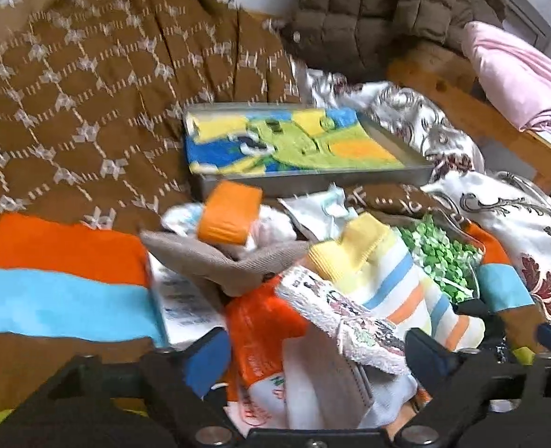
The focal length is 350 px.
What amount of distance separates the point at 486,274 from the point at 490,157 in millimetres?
325

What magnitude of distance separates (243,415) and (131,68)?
52.9 centimetres

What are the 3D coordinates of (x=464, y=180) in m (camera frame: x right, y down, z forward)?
(0.277, -0.069, 0.467)

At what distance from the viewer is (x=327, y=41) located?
0.786 meters

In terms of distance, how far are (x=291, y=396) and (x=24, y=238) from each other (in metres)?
0.259

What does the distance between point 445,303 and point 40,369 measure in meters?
0.316

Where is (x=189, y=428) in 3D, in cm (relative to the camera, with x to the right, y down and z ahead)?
(-1.8, 3.9, 5.9)

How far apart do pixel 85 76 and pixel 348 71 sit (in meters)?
0.608

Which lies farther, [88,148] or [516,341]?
[88,148]

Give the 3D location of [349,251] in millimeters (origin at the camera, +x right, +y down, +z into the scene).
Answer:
(62, 23, 293)

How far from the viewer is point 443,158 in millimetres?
561

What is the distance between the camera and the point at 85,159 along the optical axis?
38.0cm

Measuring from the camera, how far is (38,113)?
379 millimetres

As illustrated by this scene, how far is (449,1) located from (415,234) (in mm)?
586

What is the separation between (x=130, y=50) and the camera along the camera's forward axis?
51.3 centimetres

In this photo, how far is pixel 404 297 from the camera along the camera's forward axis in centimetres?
24.9

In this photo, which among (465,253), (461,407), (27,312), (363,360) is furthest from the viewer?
(465,253)

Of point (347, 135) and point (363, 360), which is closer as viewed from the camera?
point (363, 360)

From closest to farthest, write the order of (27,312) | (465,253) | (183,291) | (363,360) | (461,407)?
(461,407) → (363,360) → (27,312) → (183,291) → (465,253)

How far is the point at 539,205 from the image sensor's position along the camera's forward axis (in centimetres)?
40.2

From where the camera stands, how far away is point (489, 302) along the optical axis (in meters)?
0.330

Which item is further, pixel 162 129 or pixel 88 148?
pixel 162 129

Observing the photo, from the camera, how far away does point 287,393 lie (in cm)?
20.9
